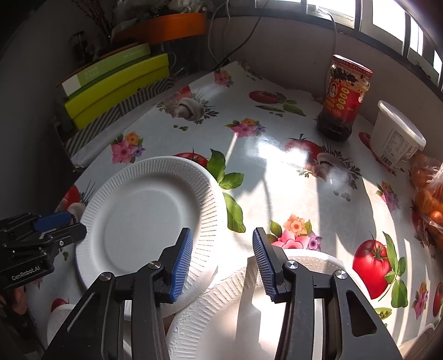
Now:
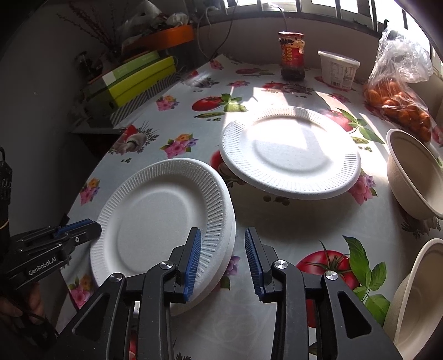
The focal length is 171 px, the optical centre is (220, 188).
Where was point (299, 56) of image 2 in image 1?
[356, 106]
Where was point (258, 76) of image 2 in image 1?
[280, 115]
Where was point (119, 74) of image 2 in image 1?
[86, 78]
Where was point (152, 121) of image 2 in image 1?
[99, 183]
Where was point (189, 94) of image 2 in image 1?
[164, 133]
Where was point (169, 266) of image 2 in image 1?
on the gripper
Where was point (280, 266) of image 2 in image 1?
on the gripper
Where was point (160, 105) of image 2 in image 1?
[116, 151]
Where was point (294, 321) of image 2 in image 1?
on the gripper
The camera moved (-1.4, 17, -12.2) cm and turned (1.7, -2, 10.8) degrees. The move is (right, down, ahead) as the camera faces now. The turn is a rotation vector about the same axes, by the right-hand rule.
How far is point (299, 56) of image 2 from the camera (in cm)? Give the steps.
Match in image 1: (356, 106)
Lens distortion: too large to triangulate
Estimated depth ≈ 28.7 cm
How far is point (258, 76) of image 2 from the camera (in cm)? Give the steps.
Match in image 1: (280, 115)
Lens distortion: too large to triangulate
Estimated depth ≈ 39.2 cm
